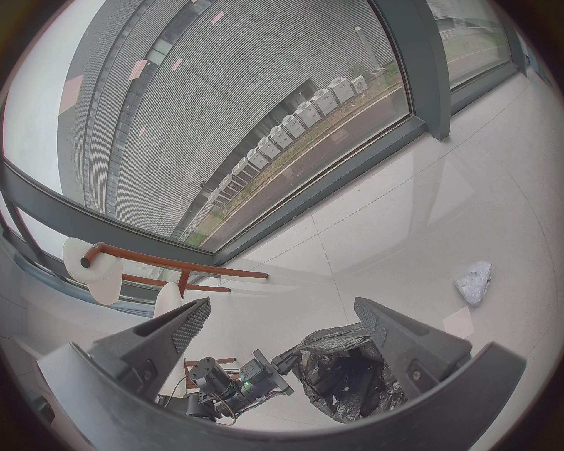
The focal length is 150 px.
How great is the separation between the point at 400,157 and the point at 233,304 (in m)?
1.123

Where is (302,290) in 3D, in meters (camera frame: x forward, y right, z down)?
(0.590, 0.085, 0.264)

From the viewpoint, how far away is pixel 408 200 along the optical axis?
429 mm

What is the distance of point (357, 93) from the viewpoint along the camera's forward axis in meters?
0.384

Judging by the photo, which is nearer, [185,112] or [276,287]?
[185,112]

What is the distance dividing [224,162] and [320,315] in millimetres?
676

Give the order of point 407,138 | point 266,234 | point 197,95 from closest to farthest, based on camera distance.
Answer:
point 197,95
point 407,138
point 266,234

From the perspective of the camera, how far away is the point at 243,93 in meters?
0.356

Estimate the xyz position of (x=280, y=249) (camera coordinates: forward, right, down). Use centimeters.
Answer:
(74.1, -0.6, 11.4)

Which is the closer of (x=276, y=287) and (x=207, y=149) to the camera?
(x=207, y=149)

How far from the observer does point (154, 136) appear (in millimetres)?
380

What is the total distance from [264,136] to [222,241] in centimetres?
71.4

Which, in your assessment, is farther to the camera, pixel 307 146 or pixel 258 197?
pixel 258 197

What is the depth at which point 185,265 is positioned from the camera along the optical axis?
1.514ft

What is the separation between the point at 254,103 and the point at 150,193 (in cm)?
58.8

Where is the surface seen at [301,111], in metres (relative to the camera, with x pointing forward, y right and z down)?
(0.429, 0.068, -0.379)

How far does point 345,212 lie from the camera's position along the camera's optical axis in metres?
0.579

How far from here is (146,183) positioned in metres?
0.514

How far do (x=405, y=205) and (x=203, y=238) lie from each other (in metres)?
1.051

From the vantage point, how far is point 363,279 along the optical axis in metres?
0.456

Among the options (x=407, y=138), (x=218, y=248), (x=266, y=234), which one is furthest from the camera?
(x=218, y=248)

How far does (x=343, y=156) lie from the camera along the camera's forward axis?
1.947 feet

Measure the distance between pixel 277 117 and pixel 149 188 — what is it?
0.610 m
